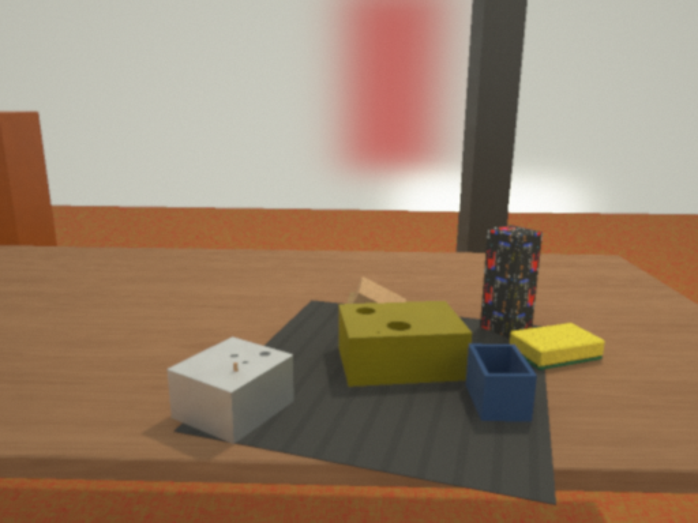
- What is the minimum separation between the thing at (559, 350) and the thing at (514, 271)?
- 1.3 inches
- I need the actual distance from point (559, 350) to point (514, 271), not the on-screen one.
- 5.3 inches
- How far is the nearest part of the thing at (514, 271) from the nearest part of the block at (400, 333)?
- 3.7 inches
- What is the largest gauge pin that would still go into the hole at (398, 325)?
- 1.3 inches
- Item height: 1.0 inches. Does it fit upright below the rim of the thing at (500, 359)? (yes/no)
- Yes
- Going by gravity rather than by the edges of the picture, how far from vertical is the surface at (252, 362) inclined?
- 90 degrees
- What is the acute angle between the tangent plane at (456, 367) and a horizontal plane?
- 90 degrees
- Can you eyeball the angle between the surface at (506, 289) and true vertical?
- 1 degree
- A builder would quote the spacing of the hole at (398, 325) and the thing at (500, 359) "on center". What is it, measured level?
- 5.4 inches
